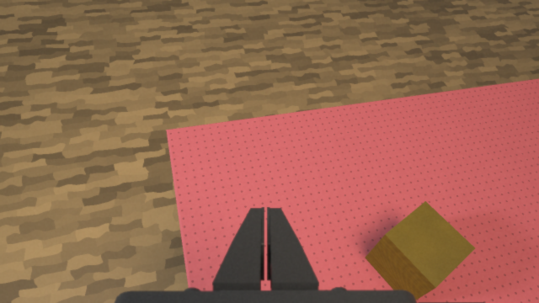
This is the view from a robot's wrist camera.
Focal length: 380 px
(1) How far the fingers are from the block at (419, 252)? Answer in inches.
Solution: 8.2 inches
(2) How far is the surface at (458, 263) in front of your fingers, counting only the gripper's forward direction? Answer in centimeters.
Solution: 12.1 centimeters
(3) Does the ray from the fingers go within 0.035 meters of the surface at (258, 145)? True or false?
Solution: False
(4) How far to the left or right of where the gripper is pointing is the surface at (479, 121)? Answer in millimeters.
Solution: 262 millimeters to the right
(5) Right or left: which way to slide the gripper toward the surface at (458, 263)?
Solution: Right
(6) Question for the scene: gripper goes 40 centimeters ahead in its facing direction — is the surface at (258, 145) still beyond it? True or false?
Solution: False
